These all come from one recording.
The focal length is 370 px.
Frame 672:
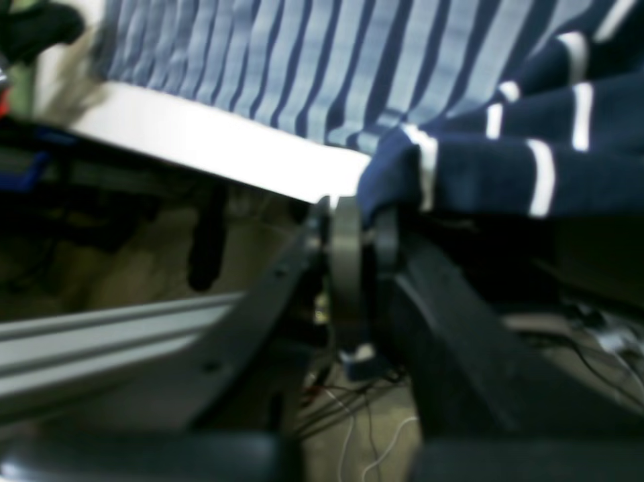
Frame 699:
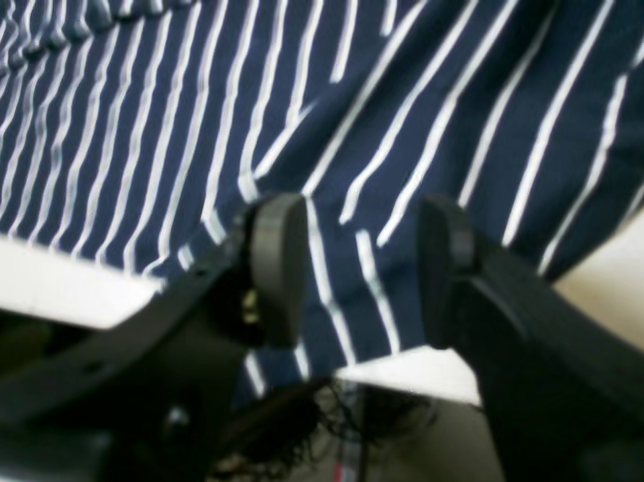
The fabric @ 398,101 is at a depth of twenty-one centimetres.
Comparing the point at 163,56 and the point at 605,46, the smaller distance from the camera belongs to the point at 605,46.
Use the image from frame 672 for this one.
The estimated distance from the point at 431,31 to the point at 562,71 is eight centimetres.
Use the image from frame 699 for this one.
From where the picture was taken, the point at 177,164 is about twenty-seven centimetres away.
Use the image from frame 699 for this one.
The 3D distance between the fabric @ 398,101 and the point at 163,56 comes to nineteen centimetres.
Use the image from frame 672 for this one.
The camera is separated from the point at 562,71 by seventeen centimetres.
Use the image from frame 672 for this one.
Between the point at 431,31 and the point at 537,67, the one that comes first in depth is the point at 537,67.
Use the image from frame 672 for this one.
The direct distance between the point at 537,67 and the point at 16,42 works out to fifty centimetres.
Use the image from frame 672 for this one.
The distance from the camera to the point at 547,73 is seventeen centimetres.
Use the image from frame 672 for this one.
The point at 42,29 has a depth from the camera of forty-two centimetres.
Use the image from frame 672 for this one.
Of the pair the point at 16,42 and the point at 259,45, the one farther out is the point at 16,42.
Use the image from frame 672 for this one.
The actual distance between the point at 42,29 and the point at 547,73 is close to fifty-one centimetres.
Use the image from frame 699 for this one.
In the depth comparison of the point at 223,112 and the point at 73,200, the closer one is the point at 223,112.
